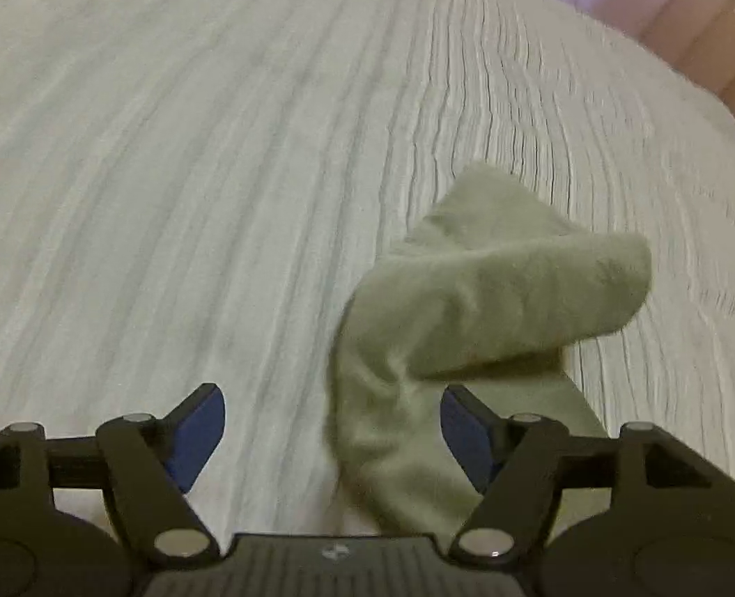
line length the raised trouser leg located at <483, 298> to the point at <29, 241>: 0.225 meters
the raised trouser leg located at <483, 298> z-depth: 0.252 meters
the point at <541, 282> compared to the point at <391, 251>, nearer: the point at <541, 282>
distance from camera to the point at <129, 237>: 0.240 meters
the point at <541, 282> to the point at <269, 373> straight line: 0.144 meters
camera range to the point at <269, 373>: 0.237 meters
